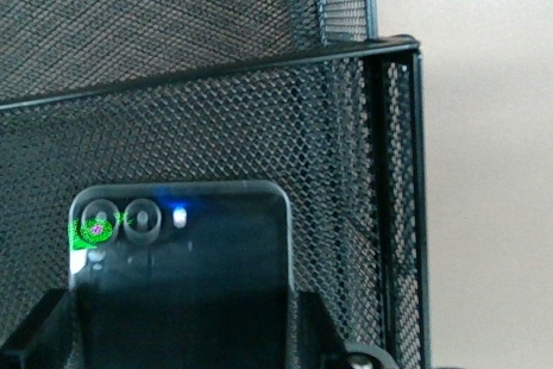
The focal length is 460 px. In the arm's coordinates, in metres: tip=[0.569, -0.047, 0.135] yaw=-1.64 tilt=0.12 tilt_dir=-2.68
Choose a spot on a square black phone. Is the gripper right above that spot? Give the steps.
Square black phone: pixel (181, 300)
Going straight down, the gripper lands at: (187, 308)
Offset right in the picture ≈ -0.002 m
Offset up in the picture ≈ 0.014 m
Picture right, in the arm's axes = (cos(yaw), sin(yaw)) = (cos(-1.64), sin(-1.64)) = (-0.069, -0.998)
Picture up, in the arm's axes = (-sin(yaw), cos(yaw)) = (0.998, -0.069)
Move = offset right × picture right + offset up × picture up = -0.002 × (-0.069, -0.998) + 0.014 × (0.998, -0.069) = (0.014, 0.001) m
Target = tip + move = (0.569, -0.047) + (0.014, 0.001) = (0.583, -0.046) m
Distance to move = √(0.014² + 0.001²) = 0.014 m
Lined up (within 0.02 m)? 0.014 < 0.02, so yes
